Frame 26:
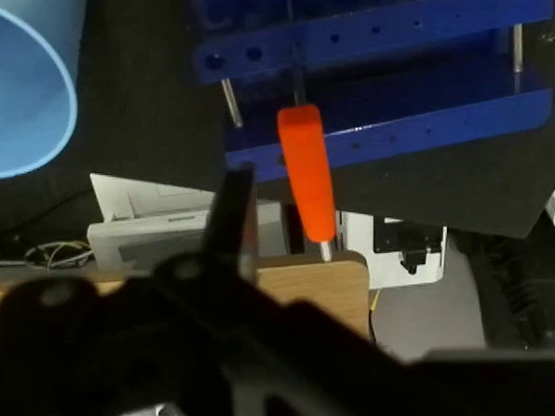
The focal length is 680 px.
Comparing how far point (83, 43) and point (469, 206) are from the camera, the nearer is point (83, 43).
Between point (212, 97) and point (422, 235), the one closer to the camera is point (212, 97).
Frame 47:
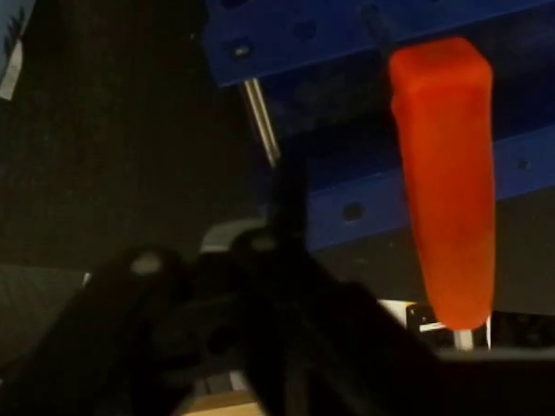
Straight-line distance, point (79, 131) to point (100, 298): 21.9 cm.
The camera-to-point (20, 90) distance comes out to 30.1 cm.
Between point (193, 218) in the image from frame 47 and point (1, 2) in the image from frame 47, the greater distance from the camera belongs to point (193, 218) in the image from frame 47.
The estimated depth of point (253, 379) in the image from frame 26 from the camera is 9.5 cm.
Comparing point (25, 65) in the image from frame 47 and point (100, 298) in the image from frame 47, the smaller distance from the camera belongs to point (100, 298) in the image from frame 47.
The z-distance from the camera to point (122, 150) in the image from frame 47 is 31.8 cm.
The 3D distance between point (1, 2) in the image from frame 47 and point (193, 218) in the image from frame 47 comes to 16.5 cm.
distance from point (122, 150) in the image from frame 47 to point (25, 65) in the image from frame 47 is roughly 5.4 cm
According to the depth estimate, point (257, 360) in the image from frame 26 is 9.1 cm from the camera.
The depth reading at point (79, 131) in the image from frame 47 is 31.2 cm.
